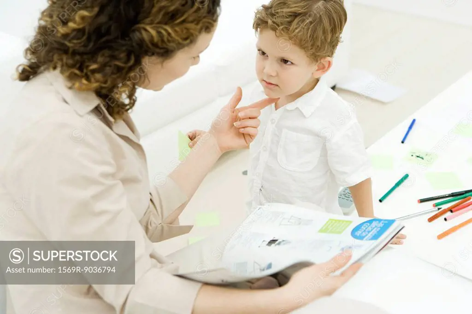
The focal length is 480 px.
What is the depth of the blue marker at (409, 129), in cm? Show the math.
Opposite edges: (415, 118), (402, 143)
Actual size across the view ≈ 8.5 cm
Size in pixels = √((415 - 402)² + (143 - 118)²) = 28 px
Depth = focal length · actual size / size in pixels = 480 · 8.5 / 28 = 145.7 cm
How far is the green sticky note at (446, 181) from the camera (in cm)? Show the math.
Opposite edges: (427, 180), (461, 180)
Actual size across the view ≈ 8.8 cm
Size in pixels = 461 - 427 = 34 px
Depth = focal length · actual size / size in pixels = 480 · 8.8 / 34 = 124.2 cm
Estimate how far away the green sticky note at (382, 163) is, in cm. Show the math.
Opposite edges: (371, 162), (393, 162)
Actual size across the view ≈ 6.2 cm
Size in pixels = 393 - 371 = 22 px
Depth = focal length · actual size / size in pixels = 480 · 6.2 / 22 = 135.3 cm
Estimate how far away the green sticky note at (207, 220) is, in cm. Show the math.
Opposite edges: (194, 221), (219, 219)
Actual size across the view ≈ 10.9 cm
Size in pixels = √((219 - 194)² + (221 - 219)²) = 25 px
Depth = focal length · actual size / size in pixels = 480 · 10.9 / 25 = 209.3 cm
